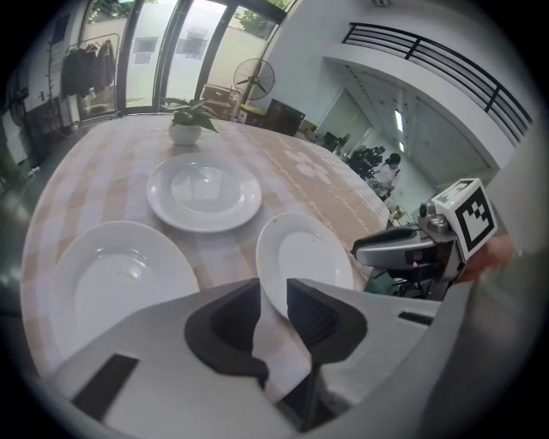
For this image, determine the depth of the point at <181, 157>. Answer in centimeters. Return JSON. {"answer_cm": 16.7}
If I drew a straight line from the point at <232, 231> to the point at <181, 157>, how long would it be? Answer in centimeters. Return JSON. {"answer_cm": 14.7}
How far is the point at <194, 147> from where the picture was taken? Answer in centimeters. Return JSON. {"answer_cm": 21.2}
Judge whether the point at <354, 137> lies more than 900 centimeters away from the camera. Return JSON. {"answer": false}
